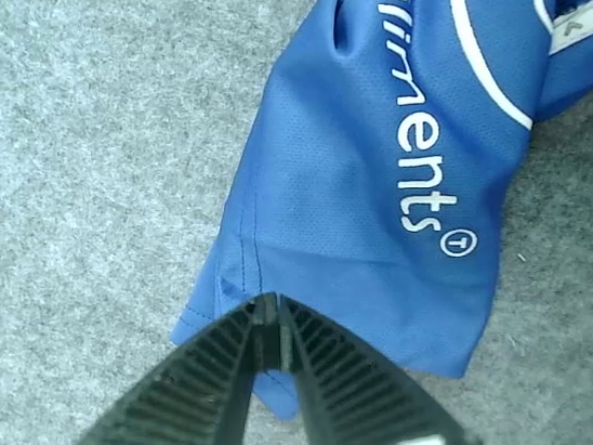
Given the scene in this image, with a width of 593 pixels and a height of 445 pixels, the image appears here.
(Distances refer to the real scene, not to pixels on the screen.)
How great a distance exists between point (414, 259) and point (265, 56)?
103 millimetres

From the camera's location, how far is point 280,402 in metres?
0.216

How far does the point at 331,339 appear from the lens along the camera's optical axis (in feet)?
0.360

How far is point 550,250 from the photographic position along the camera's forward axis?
202mm

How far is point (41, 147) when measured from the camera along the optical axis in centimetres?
22.3

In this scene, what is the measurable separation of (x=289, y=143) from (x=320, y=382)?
103mm

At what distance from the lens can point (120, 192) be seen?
0.727 ft

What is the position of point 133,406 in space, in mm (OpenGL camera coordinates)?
(-29, -33, -89)

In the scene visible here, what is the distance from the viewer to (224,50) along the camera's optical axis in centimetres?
20.7

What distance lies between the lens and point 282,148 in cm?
18.0

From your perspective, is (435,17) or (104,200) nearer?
(435,17)

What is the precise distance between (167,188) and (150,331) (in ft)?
0.223

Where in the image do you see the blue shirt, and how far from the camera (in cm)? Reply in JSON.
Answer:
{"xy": [395, 126], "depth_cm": 15.3}

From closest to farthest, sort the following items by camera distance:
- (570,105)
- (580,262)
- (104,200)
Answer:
(570,105), (580,262), (104,200)

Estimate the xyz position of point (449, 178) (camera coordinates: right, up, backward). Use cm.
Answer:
(5.1, 1.5, -16.0)

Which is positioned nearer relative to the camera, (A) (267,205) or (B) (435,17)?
(B) (435,17)

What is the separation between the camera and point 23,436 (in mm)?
248

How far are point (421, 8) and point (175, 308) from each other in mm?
161
